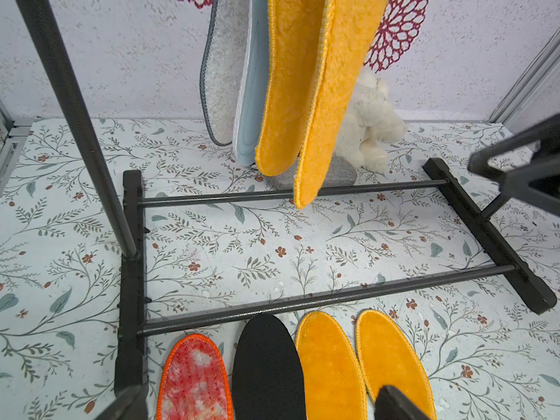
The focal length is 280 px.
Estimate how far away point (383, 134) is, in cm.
49.3
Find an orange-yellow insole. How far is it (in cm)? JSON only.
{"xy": [332, 372], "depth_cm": 30.9}
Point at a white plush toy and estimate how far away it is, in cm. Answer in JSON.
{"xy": [373, 124], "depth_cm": 48.6}
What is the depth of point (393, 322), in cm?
35.4
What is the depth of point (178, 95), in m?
0.57
